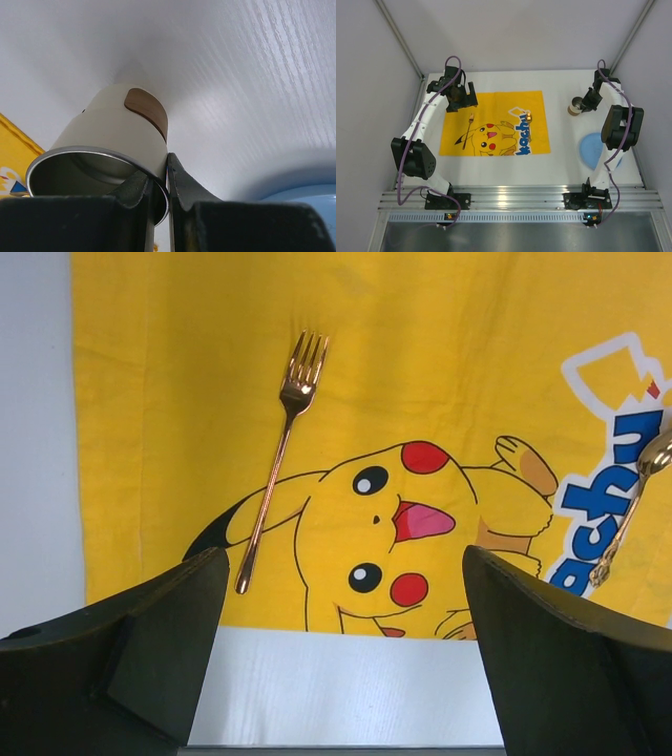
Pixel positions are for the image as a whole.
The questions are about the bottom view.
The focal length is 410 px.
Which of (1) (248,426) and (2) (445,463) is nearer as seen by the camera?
(1) (248,426)

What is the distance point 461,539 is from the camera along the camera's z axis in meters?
0.353

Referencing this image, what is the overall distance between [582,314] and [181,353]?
0.291 m

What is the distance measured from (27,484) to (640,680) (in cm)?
35.7

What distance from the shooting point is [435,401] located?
0.310 metres

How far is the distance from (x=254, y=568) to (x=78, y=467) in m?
0.148

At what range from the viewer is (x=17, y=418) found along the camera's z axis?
0.275 meters

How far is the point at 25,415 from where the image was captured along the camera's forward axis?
0.903ft

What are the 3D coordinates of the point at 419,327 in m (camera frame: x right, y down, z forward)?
(0.055, -0.125, 0.290)

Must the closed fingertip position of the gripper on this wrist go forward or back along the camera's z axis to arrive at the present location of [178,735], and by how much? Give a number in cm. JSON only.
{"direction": "back", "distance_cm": 4.2}

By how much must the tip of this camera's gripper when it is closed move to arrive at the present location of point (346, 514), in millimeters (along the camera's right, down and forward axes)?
(3, -12, 182)

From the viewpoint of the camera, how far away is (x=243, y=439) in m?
0.300

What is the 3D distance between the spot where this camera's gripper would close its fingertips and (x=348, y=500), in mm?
180

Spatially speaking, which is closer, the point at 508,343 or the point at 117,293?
the point at 117,293

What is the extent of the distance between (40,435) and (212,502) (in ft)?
0.406

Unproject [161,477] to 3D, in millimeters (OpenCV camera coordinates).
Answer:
(-133, -20, 301)

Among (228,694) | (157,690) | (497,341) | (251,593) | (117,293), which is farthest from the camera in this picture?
(228,694)

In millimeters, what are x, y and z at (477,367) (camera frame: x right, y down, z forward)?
(102, -102, 305)

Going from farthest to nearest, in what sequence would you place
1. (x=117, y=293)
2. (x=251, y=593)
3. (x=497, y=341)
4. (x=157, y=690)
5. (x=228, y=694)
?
(x=228, y=694) > (x=251, y=593) > (x=497, y=341) > (x=117, y=293) > (x=157, y=690)

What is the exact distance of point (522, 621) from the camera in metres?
0.100

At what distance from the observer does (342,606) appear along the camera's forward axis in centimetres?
36.2

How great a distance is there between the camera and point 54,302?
0.255 metres

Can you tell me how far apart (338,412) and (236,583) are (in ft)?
0.535

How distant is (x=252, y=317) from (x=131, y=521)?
0.571 feet

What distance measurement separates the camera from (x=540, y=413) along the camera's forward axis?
324mm

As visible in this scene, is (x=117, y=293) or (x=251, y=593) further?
(x=251, y=593)

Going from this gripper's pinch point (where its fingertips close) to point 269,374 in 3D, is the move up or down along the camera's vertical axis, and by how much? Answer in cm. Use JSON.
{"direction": "up", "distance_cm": 11.0}
